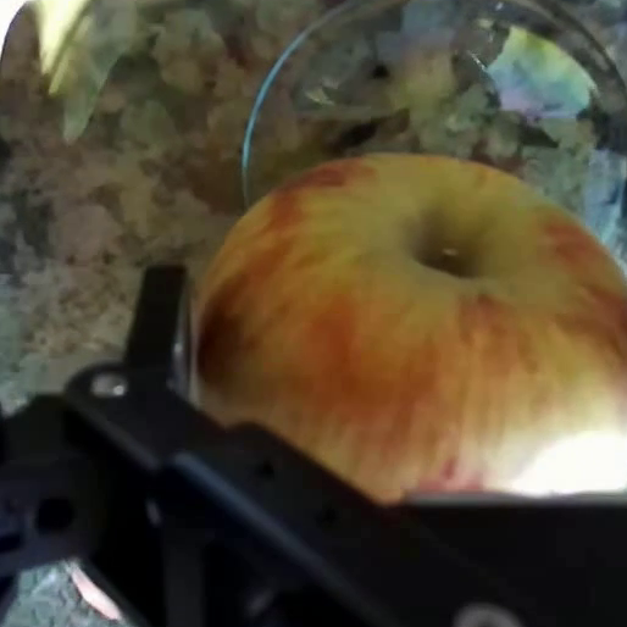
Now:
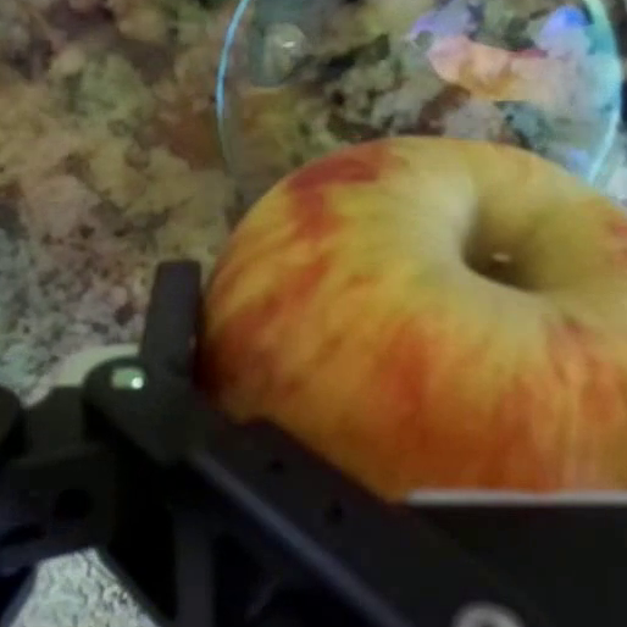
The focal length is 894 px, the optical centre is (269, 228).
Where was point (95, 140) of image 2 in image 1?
[127, 176]
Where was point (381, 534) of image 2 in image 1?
on the gripper
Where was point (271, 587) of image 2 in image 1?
on the gripper
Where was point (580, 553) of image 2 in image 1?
on the gripper
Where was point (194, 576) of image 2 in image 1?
on the gripper
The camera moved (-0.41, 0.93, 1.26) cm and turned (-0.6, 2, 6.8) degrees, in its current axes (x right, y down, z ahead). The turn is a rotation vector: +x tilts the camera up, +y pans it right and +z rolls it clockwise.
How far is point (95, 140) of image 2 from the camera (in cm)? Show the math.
In image 1: (127, 176)
Lens distortion: small
Corrected for the turn = (127, 176) rotated by (0.6, -2, -6.8) degrees = (89, 185)
Parallax in y = 185 - 140 = 45 px
Pixels from centre = 185 - 228 = -43 px
Depth = (focal length × move down - pixels from centre × move ahead) / parallax = (894 × 0.93 - (-43) × 1.26) / 45 = (831.42 - (-54.18)) / 45 = 885.6 / 45 = 19.7 cm
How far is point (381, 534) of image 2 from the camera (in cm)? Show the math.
In image 1: it moves with the camera, so can't triangulate
Depth by eye ≈ 8.1 cm
